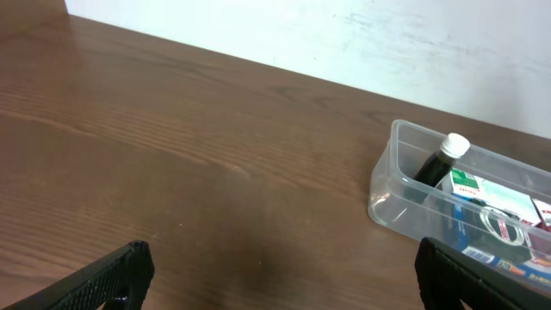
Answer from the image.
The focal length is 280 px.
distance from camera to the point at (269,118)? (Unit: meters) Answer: approximately 0.514 metres
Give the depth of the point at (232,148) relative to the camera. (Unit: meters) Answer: approximately 0.438 metres
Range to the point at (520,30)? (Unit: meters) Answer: approximately 0.539 metres
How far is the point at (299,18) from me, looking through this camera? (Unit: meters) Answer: approximately 0.586 metres
